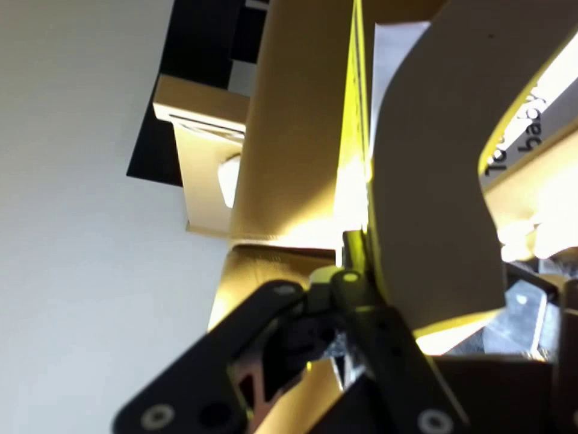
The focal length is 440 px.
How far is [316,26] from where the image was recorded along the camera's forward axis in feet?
1.822

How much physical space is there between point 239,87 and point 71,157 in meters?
0.889

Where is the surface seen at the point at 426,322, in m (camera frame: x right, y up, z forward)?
(0.039, -0.030, 0.122)

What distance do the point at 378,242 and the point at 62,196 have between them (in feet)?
7.586

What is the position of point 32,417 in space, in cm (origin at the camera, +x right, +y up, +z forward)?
(-106.0, -83.6, 194.9)

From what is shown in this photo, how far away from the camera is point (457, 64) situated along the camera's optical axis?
144mm

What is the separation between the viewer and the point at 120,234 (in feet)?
7.082

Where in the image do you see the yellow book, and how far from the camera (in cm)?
(438,174), 13.7 cm

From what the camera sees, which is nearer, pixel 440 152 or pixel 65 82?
pixel 440 152

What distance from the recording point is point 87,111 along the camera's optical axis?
7.479 ft

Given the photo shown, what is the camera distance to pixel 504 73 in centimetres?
14.3

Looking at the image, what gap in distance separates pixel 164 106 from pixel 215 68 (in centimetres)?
164.5

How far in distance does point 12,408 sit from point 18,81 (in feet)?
4.927

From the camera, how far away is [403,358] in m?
0.086

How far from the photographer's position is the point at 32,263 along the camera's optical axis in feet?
6.870

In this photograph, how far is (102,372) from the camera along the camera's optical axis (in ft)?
6.604

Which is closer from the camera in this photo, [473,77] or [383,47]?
[473,77]

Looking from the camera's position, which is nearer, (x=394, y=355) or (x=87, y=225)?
(x=394, y=355)
